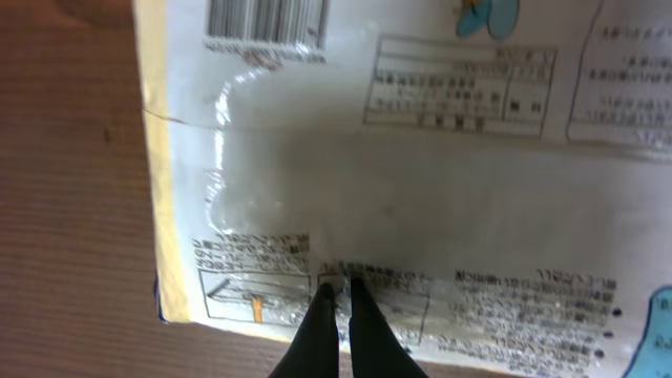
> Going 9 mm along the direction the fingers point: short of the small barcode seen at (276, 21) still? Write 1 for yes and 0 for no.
1
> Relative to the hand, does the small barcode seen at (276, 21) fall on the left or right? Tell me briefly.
Left, judging by the image.
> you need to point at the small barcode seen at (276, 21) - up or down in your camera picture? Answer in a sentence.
Head up to aim at the small barcode seen at (276, 21).
